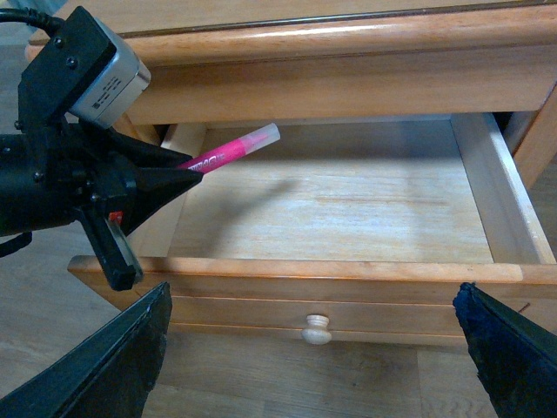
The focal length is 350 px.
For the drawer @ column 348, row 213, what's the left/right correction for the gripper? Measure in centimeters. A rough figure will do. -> The lateral move that lines the hand up with the drawer @ column 348, row 213 is 7 cm to the right.
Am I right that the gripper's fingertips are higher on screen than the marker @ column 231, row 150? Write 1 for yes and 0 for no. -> 0.
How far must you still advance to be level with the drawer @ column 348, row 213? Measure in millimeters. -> The fingertips would come level with the drawer @ column 348, row 213 after a forward move of 258 mm.
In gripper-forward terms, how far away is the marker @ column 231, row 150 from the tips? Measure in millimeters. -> Measured along the approach axis, the fingertips are short of the marker @ column 231, row 150 by 207 mm.
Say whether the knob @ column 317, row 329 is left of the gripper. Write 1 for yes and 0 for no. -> 0
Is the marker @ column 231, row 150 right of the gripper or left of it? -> The side of the gripper that the marker @ column 231, row 150 is on is the left.
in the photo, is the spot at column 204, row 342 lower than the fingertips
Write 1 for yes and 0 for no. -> 1.
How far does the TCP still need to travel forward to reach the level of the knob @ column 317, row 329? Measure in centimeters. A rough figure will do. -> To be level with the knob @ column 317, row 329, the gripper must still advance 11 cm.
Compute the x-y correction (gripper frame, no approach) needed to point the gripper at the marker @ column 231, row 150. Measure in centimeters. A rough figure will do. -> Aligning the claw with the marker @ column 231, row 150 in the tool frame takes 5 cm to the left and 3 cm down.
